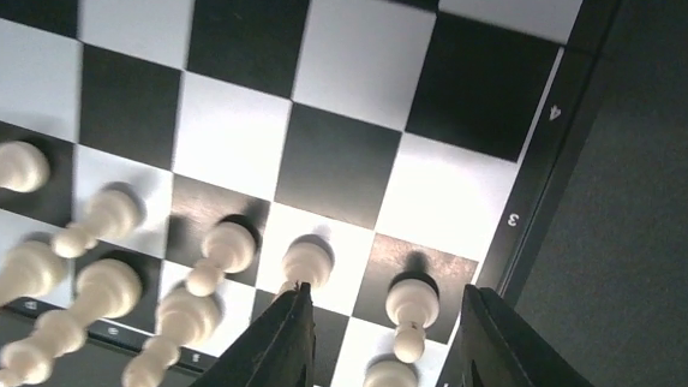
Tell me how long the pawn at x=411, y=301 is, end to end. 2.3 cm
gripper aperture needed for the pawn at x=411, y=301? 1.2 cm
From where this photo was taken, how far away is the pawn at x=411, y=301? 13.9 cm
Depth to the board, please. 12.2 cm
